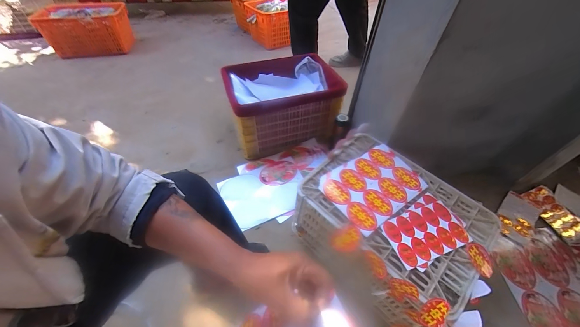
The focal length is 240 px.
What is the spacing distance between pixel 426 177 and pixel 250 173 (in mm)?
654

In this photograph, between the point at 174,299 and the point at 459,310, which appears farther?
the point at 174,299

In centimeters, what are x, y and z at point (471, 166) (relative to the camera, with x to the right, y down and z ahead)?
(74.3, 1.0, 100.1)

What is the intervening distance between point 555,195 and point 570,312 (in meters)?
0.45

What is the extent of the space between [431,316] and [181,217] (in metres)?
0.55

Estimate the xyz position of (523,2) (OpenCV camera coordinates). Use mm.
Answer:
(473, -325, 494)

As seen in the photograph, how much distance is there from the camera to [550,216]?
930 millimetres

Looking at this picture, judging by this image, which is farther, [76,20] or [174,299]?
[76,20]

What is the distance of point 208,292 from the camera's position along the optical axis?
741 mm

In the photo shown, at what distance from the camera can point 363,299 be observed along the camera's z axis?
2.461 ft

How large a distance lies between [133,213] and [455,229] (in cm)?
70.7

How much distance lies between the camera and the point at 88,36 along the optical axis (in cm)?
174.7

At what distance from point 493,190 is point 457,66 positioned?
0.69m

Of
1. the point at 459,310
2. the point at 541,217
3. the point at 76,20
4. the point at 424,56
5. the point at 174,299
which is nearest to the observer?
the point at 459,310

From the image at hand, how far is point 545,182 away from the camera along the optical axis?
1019mm

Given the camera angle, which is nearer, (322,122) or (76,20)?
(322,122)

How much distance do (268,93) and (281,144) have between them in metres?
0.28

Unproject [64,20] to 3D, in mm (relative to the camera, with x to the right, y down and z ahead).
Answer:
(-1495, -950, 1620)

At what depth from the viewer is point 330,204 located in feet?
2.19

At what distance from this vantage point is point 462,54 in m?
0.58

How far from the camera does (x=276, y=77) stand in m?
1.19

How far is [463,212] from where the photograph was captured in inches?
26.33

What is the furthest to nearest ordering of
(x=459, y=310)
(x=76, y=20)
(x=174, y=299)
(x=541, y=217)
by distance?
(x=76, y=20) > (x=541, y=217) > (x=174, y=299) > (x=459, y=310)
